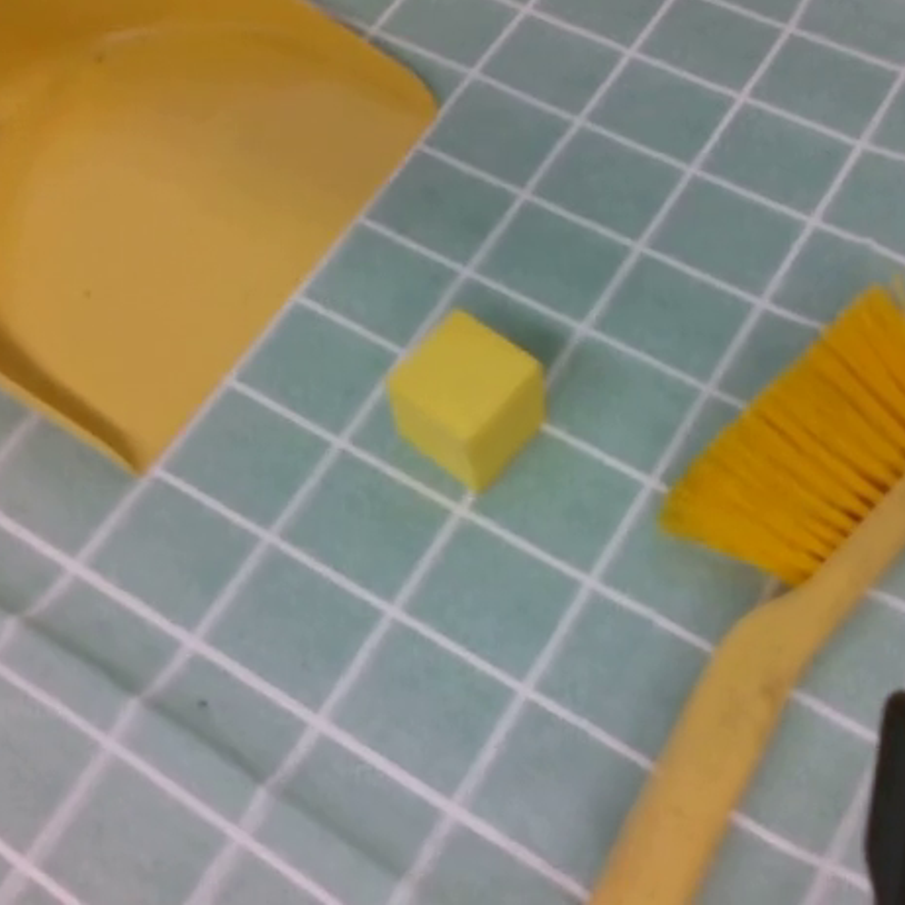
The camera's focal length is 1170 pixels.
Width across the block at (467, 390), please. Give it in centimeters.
4.6
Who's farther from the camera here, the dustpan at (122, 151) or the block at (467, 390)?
dustpan
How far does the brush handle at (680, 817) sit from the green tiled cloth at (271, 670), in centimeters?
12.6
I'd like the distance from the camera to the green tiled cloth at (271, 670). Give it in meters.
0.351
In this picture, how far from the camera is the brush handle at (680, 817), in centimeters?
30.8
